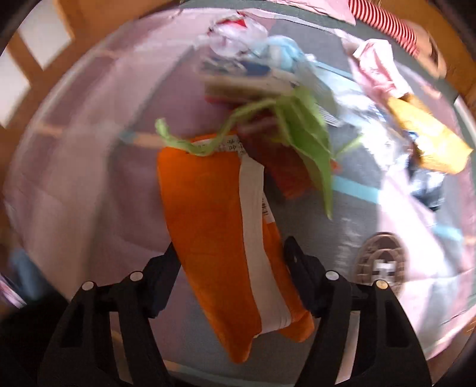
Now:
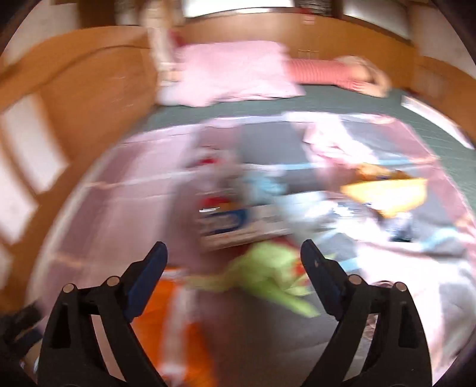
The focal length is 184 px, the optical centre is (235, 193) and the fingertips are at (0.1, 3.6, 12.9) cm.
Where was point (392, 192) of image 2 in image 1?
[439, 139]
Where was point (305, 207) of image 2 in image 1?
[339, 90]
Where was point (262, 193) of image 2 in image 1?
[291, 59]
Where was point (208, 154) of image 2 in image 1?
[235, 16]
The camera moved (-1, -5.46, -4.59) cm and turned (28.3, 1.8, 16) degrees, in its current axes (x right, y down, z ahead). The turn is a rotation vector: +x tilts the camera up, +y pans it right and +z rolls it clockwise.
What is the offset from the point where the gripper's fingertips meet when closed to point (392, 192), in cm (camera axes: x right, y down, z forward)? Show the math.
Match in image 1: (439, 139)
Lens distortion: too large to triangulate
Depth: about 16.2 cm
Right of the camera: about 19.1 cm
Down from the camera: about -0.1 cm
Offset = (right, down, depth) - fingertips = (19.1, -0.1, 16.2) - (0.1, 3.6, 12.9) = (19.0, -3.7, 3.3) cm
Is that point where the fingertips would close? no
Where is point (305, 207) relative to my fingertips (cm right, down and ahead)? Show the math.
Match in image 1: (339, 90)
Lens distortion: too large to triangulate
Depth: about 19.2 cm
Right of the camera: about 7.8 cm
Down from the camera: about 1.6 cm
Offset = (right, down, depth) - fingertips = (7.8, 1.6, 19.2) - (0.1, 3.6, 12.9) = (7.7, -2.0, 6.3) cm
Is that point where the fingertips would close? no
